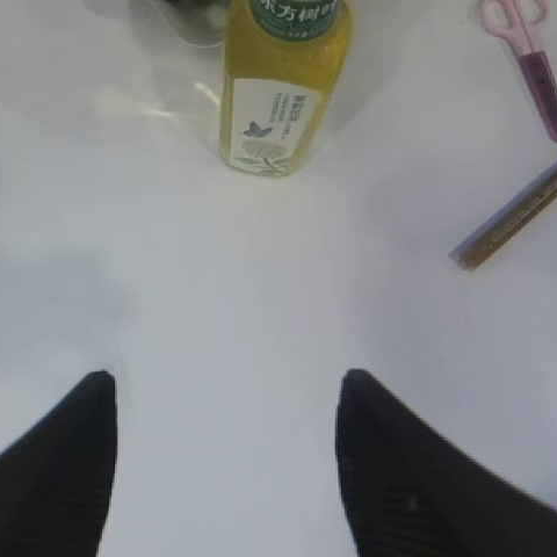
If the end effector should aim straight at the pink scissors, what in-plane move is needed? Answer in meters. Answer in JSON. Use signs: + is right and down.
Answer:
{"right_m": 0.214, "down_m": -0.078}
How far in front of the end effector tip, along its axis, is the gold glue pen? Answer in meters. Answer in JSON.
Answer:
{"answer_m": 0.252}
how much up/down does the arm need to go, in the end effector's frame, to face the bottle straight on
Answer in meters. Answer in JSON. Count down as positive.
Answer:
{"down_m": -0.071}
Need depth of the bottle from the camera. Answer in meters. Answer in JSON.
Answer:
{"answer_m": 0.250}
